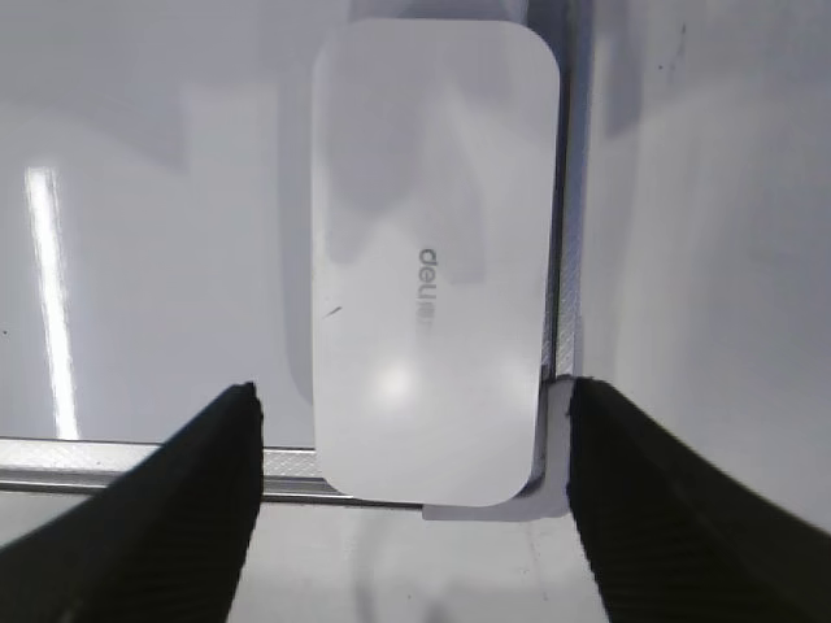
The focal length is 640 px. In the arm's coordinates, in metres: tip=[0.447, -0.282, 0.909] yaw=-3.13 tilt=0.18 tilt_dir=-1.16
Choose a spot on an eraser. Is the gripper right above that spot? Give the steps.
Eraser: at (429, 260)
Where the gripper would land: (421, 338)
Gap right in the picture ≈ 0.002 m
Gap up in the picture ≈ 0.020 m
Picture right, in the arm's axes = (cos(yaw), sin(yaw)) = (cos(-3.13), sin(-3.13)) = (-1.000, -0.012)
Picture up, in the arm's axes = (-sin(yaw), cos(yaw)) = (0.012, -1.000)
Move = gap right × picture right + gap up × picture up = 0.002 × (-1.000, -0.012) + 0.020 × (0.012, -1.000) = (-0.002, -0.020) m
Goal = tip + move = (0.447, -0.282) + (-0.002, -0.020) = (0.445, -0.302) m
Distance to move = √((-0.002)² + (-0.020)²) = 0.02010 m
Lined up (within 0.02 m)? 0.02010 ≥ 0.02, so no
